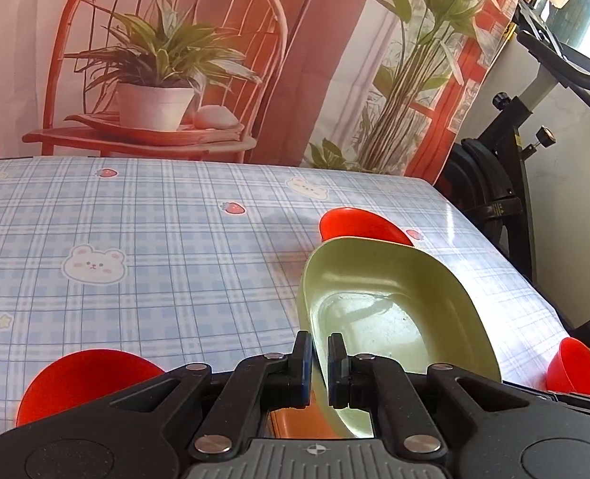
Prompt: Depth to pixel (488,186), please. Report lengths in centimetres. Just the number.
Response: 86.3

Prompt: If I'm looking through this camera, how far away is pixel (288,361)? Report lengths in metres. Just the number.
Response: 0.106

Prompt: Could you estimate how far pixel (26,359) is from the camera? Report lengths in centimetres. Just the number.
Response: 21.4

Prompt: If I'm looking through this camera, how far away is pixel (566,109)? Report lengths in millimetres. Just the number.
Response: 856

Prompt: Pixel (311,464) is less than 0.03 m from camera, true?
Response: No

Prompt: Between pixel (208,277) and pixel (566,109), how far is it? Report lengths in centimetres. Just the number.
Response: 119.5

